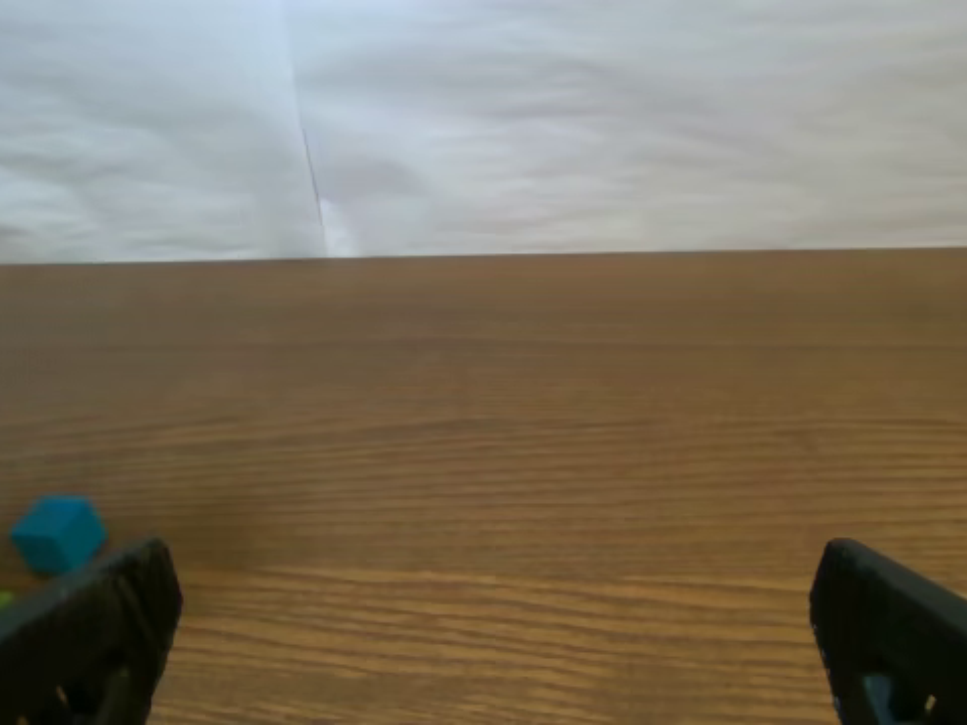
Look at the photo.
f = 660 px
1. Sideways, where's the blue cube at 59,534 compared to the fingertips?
Roughly 8.5 inches left for the blue cube at 59,534.
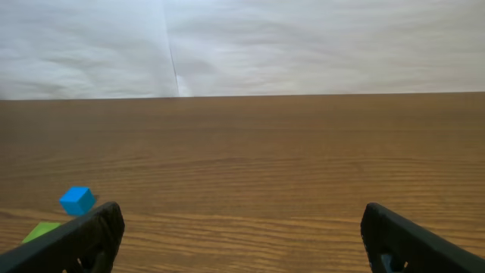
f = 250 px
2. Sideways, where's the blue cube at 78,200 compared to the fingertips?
Roughly 8.5 inches left for the blue cube at 78,200.
